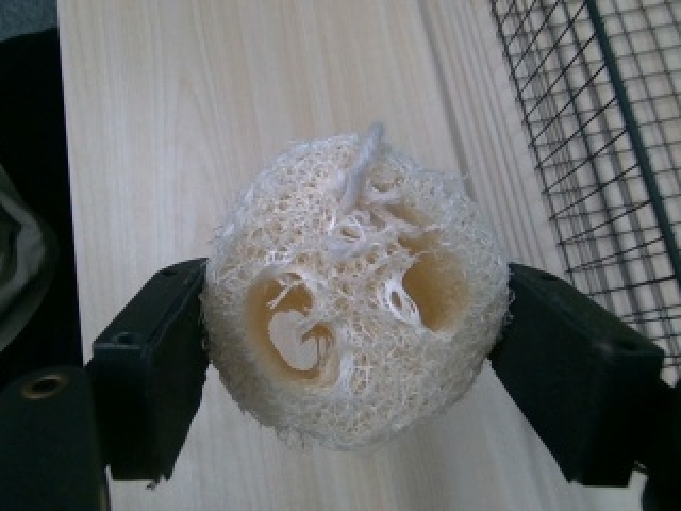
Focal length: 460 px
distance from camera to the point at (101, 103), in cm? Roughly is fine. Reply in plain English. 25 cm.
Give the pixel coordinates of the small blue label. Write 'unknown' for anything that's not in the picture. unknown
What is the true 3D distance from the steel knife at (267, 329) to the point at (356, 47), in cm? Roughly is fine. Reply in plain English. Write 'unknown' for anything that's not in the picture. unknown
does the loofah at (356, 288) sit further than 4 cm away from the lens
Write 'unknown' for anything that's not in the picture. yes
